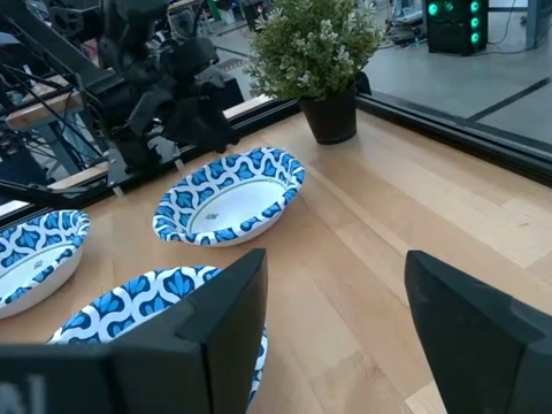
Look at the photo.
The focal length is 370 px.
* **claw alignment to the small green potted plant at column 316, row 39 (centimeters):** 0.0 to the left, then 8.8 up
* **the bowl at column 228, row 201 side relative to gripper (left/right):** left
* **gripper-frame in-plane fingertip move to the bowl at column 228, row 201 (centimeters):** 11.7 to the left, then 11.2 down
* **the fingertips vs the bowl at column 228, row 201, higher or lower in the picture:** lower
